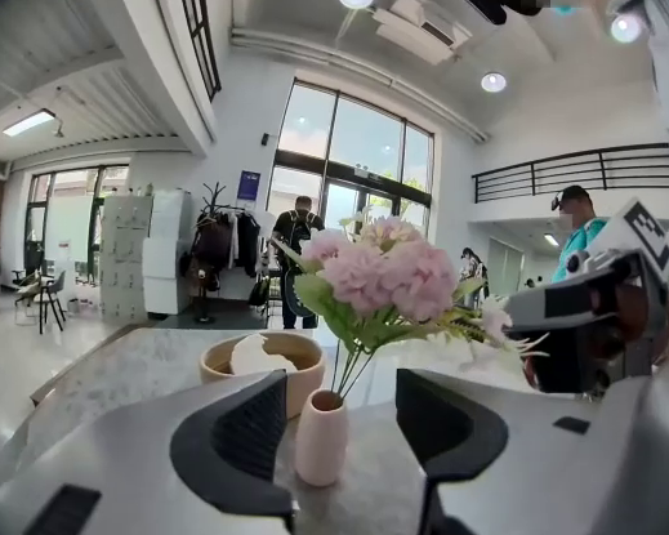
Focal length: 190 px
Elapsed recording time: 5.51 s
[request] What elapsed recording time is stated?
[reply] 5.51 s
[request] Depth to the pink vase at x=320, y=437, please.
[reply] ~0.14 m
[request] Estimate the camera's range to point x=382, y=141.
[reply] ~3.79 m
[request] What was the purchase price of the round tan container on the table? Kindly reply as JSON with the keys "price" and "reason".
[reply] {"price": null, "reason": "The purchase price cannot be determined from the photo."}
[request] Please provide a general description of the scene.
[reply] The photo shows a bright, high-ceilinged indoor space with white walls, tall windows and a table in the foreground. Between the black-tipped jaws of a gripper stands a small vase of artificial-looking flowers, with a round container behind it. Several people, a rack of hanging clothes and some lockers can be seen in the background.
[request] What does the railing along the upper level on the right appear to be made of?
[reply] The railing appears to be made of dark-painted metal.
